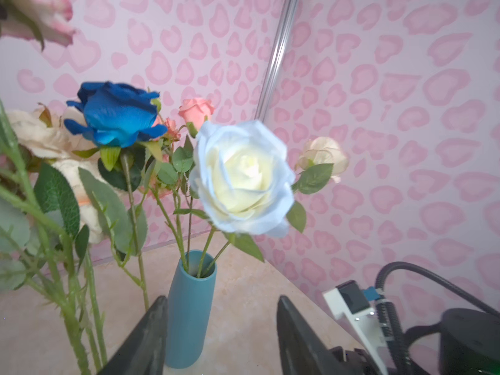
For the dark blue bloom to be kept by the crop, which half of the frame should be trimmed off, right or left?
right
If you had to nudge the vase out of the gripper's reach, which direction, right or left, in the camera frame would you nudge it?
left
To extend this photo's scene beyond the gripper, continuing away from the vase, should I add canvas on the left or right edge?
right
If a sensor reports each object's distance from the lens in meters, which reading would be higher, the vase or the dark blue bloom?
the vase
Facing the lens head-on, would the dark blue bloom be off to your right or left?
right
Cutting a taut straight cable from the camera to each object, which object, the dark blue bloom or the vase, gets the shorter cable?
the dark blue bloom
